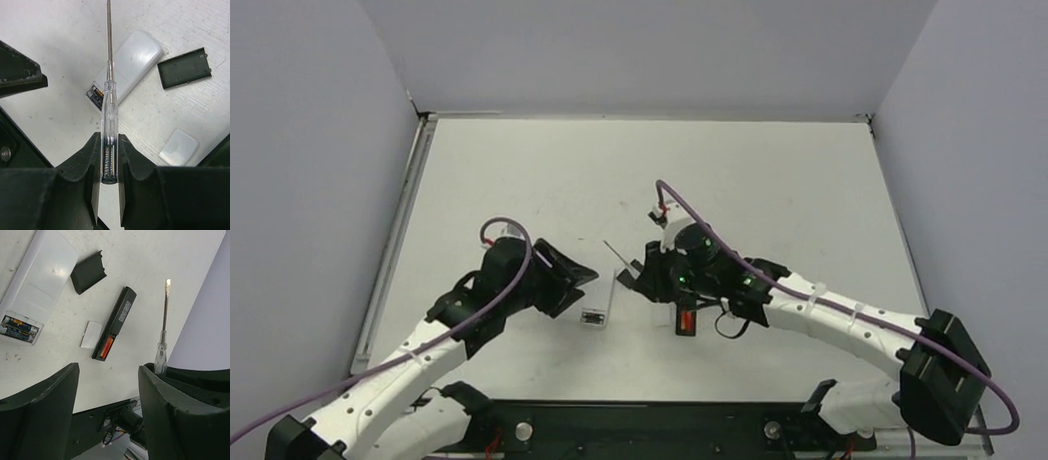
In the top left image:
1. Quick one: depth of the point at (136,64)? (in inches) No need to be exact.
10 inches
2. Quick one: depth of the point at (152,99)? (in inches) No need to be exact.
11 inches
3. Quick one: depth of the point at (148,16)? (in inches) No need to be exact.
11 inches
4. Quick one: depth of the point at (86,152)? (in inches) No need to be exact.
4 inches
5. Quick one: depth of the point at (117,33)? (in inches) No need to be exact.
12 inches
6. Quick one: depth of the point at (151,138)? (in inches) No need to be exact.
11 inches
